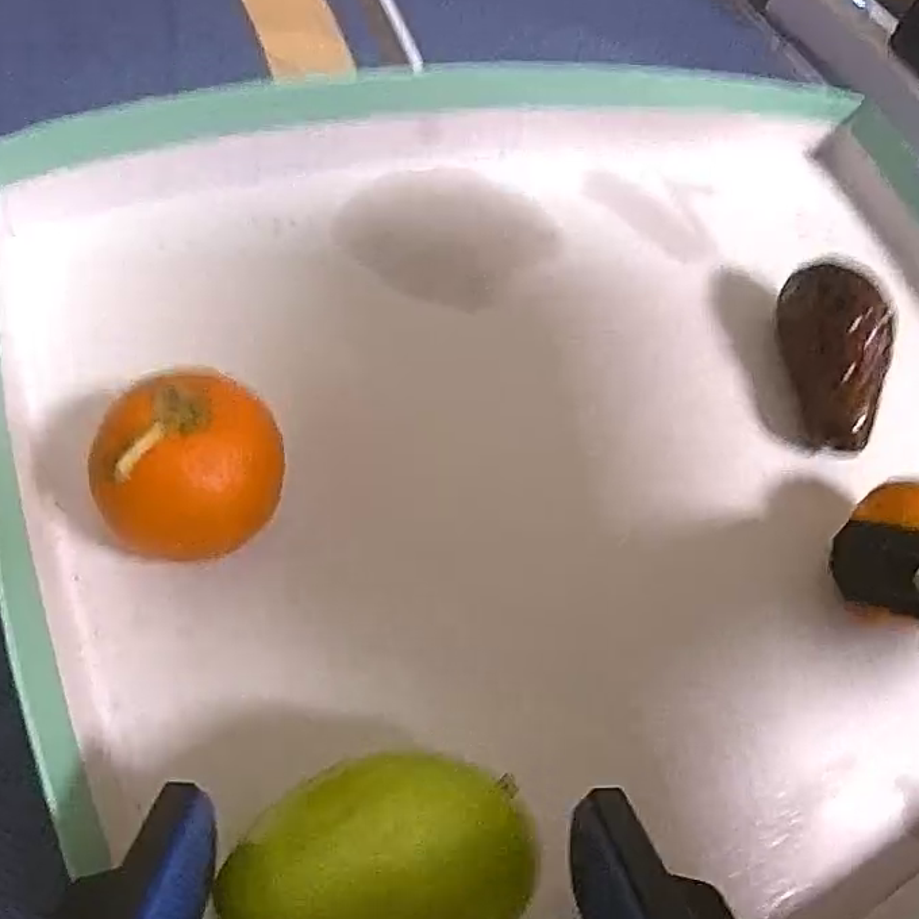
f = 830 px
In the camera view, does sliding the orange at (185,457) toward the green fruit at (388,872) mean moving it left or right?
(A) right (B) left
A
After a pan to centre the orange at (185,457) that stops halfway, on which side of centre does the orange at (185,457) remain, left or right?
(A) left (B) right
A
